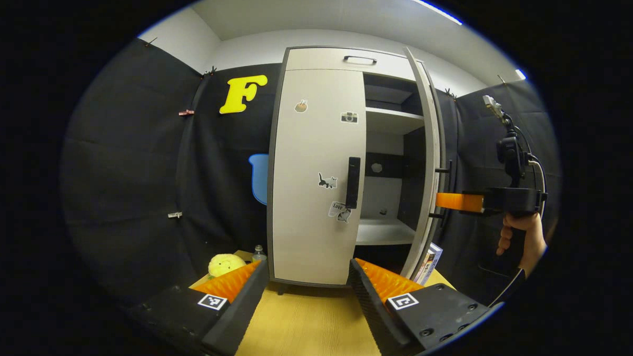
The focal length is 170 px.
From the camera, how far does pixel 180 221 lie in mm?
801

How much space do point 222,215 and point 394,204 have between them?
0.973 metres

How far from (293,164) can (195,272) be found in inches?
48.55

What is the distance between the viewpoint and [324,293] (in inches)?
22.23

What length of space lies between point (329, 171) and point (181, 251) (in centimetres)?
113.6

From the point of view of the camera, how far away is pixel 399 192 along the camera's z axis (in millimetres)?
740

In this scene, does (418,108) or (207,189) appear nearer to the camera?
(418,108)

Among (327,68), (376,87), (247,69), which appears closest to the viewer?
(327,68)

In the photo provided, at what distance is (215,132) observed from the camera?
0.855m

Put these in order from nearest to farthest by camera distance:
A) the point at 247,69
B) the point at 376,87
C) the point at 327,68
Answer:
1. the point at 327,68
2. the point at 376,87
3. the point at 247,69

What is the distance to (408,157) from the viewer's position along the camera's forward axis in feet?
2.166

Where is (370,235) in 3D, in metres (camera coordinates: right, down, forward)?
(0.189, 0.224, 0.531)

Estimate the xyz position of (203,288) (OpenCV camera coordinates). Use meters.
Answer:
(-0.076, 0.085, 0.071)

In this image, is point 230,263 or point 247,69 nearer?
point 230,263

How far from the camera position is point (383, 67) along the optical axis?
42.6 centimetres

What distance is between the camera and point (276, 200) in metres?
0.479

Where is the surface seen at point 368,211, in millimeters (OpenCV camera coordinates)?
(250, 178, 758)

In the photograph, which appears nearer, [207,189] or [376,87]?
[376,87]

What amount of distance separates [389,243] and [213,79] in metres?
1.466

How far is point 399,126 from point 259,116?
719mm

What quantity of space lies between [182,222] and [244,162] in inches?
25.41

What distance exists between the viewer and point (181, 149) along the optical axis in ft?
2.647

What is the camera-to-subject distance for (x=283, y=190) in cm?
47.5
